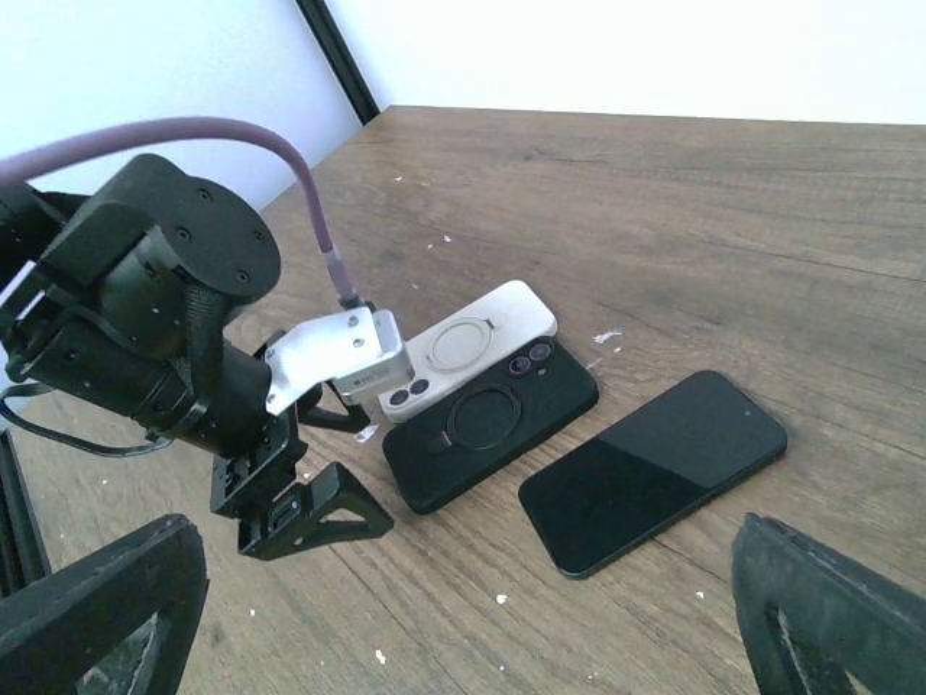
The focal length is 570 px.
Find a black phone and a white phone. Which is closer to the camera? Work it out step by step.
Black phone: pixel (699, 437), depth ≈ 32.7 cm
White phone: pixel (457, 348), depth ≈ 45.2 cm
Depths: 32.7 < 45.2
Closer to the camera: black phone
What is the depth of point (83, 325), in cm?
24.1
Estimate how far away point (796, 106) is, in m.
0.494
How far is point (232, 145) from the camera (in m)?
0.839
